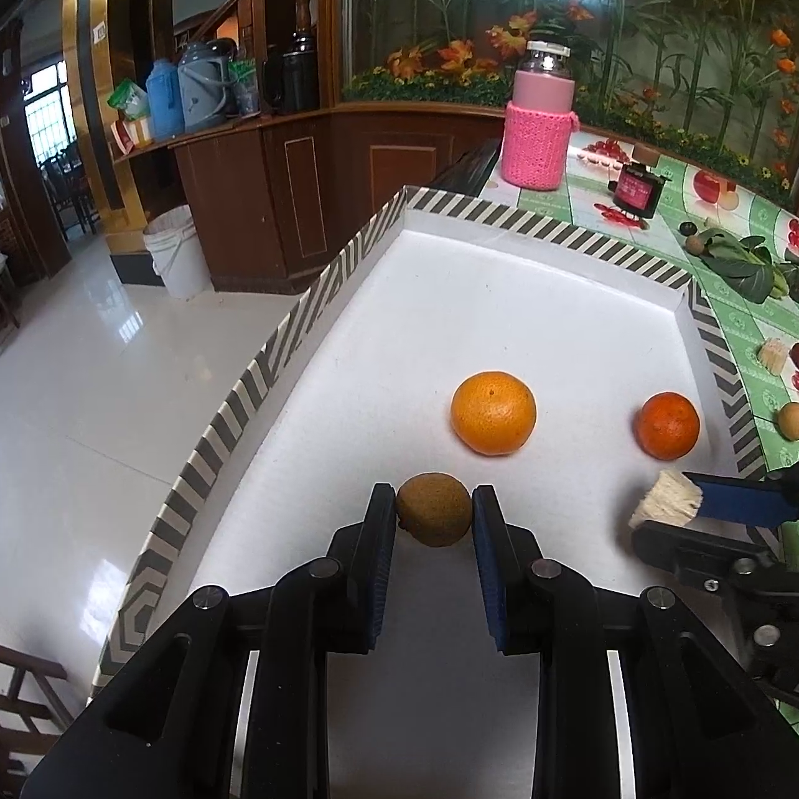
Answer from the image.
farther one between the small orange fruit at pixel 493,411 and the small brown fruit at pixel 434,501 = small orange fruit
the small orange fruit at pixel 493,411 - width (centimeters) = 3.3
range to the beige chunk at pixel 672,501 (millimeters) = 115
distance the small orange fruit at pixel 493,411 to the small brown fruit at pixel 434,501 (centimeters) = 4.2
